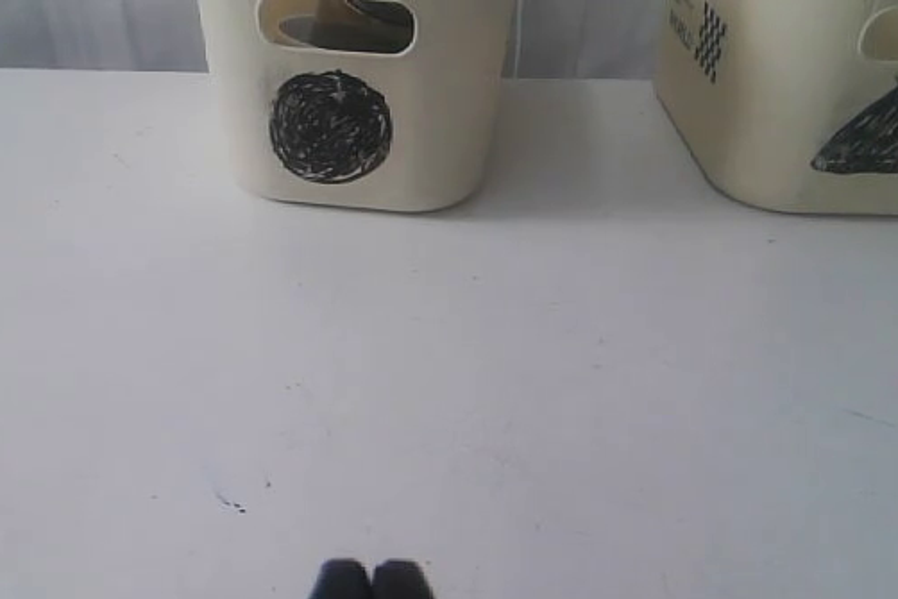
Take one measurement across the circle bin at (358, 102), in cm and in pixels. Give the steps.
Actual span ≈ 14.9 cm
Edge pixels: (222, 105), (496, 105)
Apparent span = 496 - 222 = 274 px
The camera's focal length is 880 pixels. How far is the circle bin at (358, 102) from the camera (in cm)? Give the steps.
Depth = focal length · actual span / apparent span = 880 · 14.9 / 274 = 47.9 cm
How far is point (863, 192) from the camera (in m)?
0.47
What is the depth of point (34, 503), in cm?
32.6
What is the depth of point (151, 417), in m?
0.37
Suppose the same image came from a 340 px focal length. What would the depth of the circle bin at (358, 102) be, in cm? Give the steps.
Depth = focal length · actual span / apparent span = 340 · 14.9 / 274 = 18.5 cm
